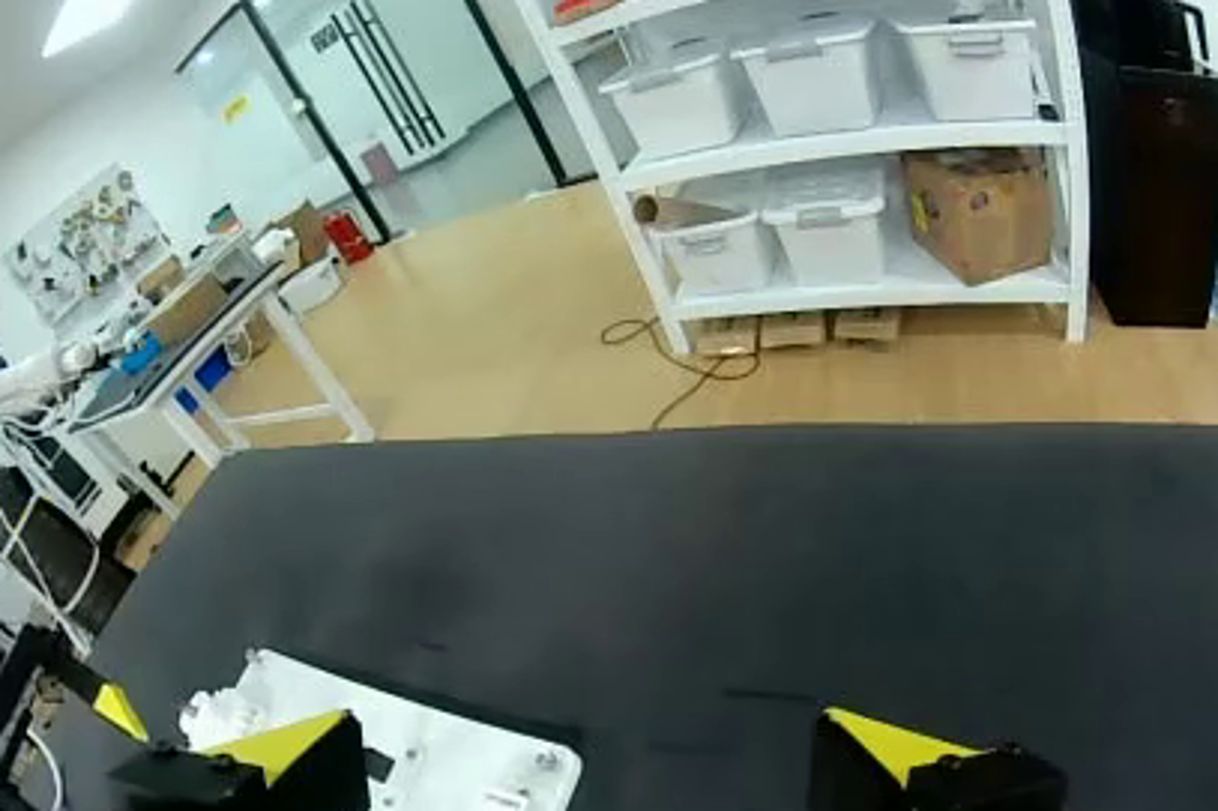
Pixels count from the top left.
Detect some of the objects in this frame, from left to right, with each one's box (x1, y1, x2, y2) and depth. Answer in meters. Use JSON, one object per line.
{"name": "cardboard box", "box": [275, 201, 329, 266], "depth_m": 3.393}
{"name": "white storage bin", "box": [599, 39, 748, 156], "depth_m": 1.205}
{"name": "white metal shelf", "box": [619, 96, 1068, 192], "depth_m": 1.047}
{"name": "white storage bin", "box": [652, 177, 778, 296], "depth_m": 1.490}
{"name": "white metal shelf", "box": [676, 239, 1071, 320], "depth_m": 1.344}
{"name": "cardboard box", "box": [691, 317, 760, 356], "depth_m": 1.708}
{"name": "white storage bin", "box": [733, 12, 880, 138], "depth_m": 1.030}
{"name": "cardboard box", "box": [760, 311, 829, 350], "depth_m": 1.581}
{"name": "white storage bin", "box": [763, 159, 886, 287], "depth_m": 1.313}
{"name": "cardboard box", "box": [832, 308, 901, 344], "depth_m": 1.483}
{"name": "white storage bin", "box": [895, 18, 1035, 123], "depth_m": 0.873}
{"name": "cardboard box", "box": [904, 150, 1050, 284], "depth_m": 1.121}

